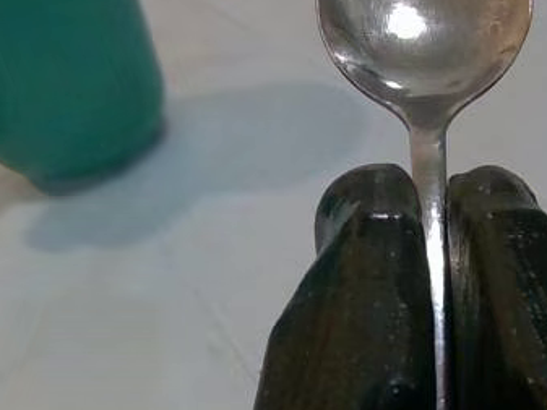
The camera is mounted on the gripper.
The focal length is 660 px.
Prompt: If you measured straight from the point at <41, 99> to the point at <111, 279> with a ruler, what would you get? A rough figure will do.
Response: ~7 centimetres

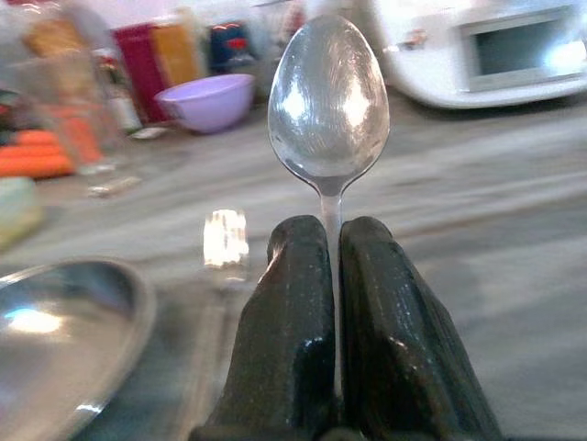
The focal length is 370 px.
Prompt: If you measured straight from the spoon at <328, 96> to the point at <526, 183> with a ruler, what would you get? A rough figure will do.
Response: ~23 centimetres

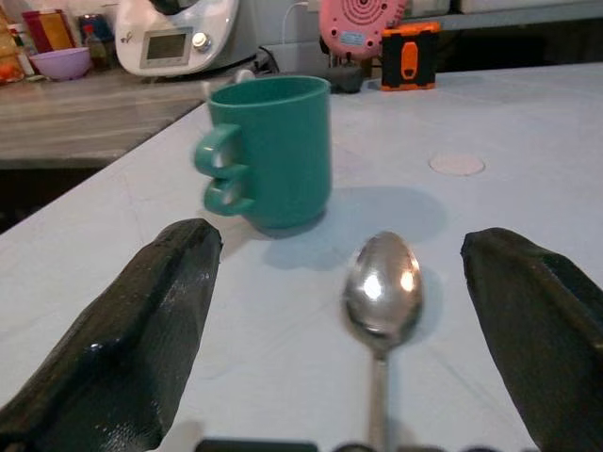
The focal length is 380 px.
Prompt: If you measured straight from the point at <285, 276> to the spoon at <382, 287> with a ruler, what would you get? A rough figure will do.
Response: ~6 centimetres

